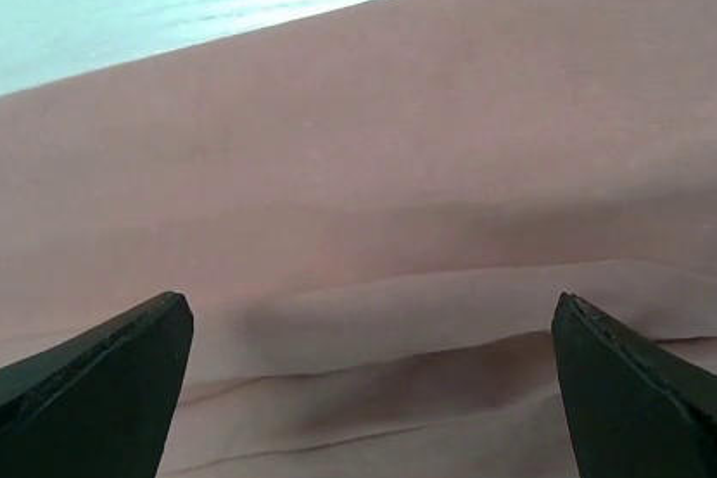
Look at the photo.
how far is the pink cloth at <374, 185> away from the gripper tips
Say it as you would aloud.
Five centimetres
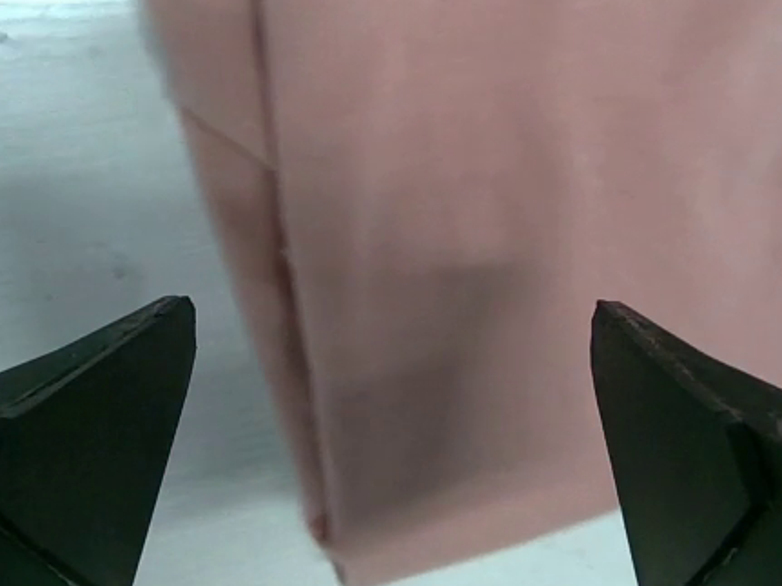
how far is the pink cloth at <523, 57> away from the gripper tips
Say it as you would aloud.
Nine centimetres
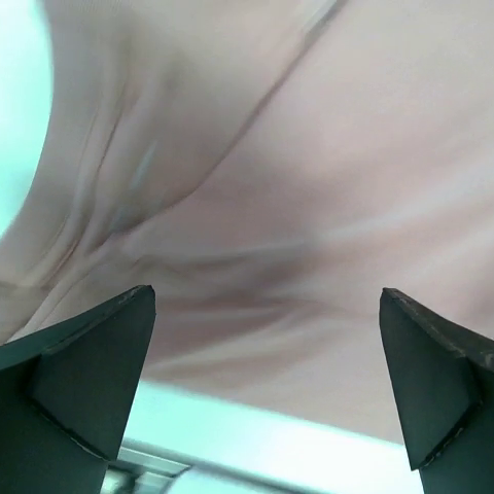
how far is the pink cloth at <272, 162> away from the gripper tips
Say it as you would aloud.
Six centimetres
